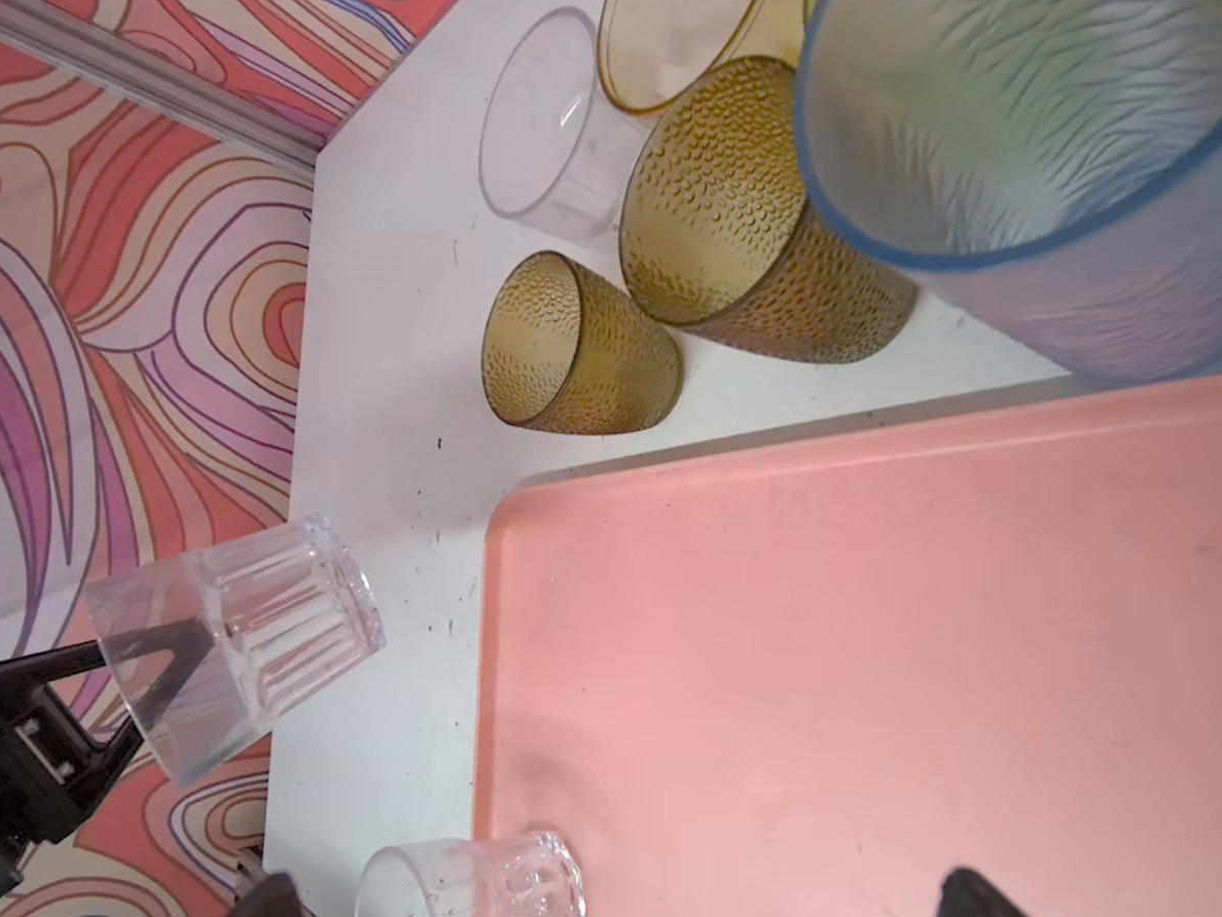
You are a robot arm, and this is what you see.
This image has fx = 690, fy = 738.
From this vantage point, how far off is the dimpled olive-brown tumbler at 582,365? 11.3 in
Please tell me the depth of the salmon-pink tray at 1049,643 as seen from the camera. 8.7 in
